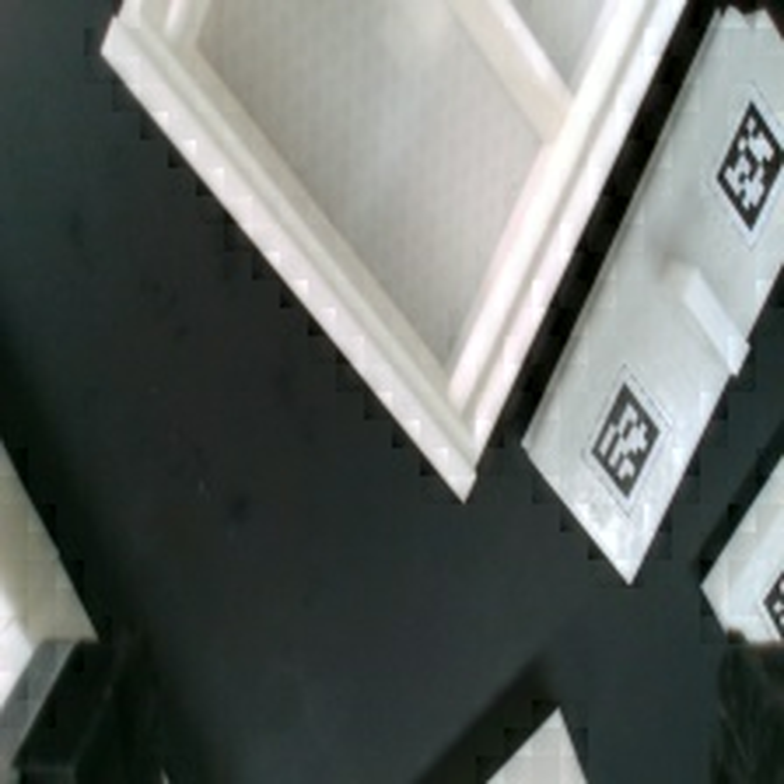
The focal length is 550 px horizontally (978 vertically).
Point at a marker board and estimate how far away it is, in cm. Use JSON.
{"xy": [649, 386], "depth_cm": 21.8}
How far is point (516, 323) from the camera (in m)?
0.166
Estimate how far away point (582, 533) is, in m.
0.239
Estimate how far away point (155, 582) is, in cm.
22.5
